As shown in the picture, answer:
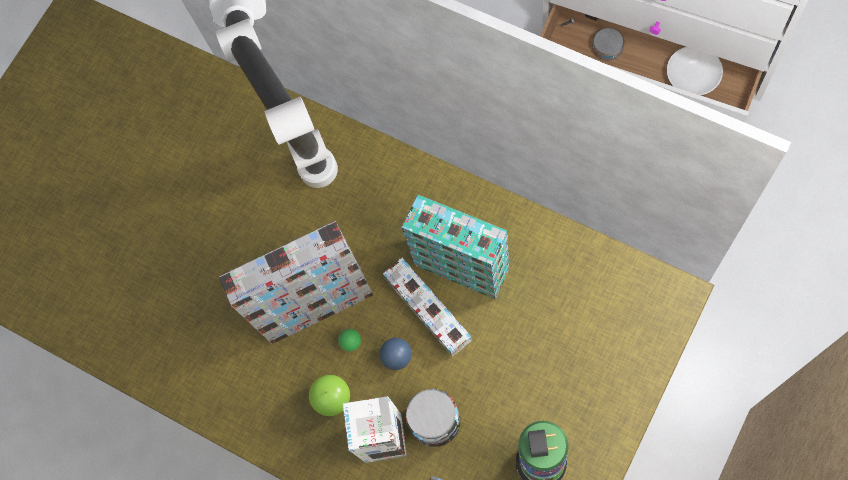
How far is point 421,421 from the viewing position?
1.799m

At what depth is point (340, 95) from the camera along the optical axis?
9.041 ft

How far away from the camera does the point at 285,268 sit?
1.697m

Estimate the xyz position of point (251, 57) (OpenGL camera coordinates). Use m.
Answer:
(-0.277, 0.293, -1.756)

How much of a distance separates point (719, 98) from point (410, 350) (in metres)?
1.386

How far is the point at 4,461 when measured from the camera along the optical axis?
2.779 metres

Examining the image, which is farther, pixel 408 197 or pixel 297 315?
pixel 408 197

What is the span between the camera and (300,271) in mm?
1694

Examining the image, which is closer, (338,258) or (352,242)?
(338,258)

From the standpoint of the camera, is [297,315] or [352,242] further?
[352,242]

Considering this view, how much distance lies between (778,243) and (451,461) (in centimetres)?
128.9

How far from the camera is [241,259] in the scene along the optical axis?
2014 mm

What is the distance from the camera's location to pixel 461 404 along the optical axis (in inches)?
74.67

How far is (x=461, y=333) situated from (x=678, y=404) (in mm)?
982

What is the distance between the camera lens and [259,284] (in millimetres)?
1694

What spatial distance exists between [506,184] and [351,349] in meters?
0.954

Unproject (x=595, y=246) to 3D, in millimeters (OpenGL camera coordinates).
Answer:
(308, -12, -1959)
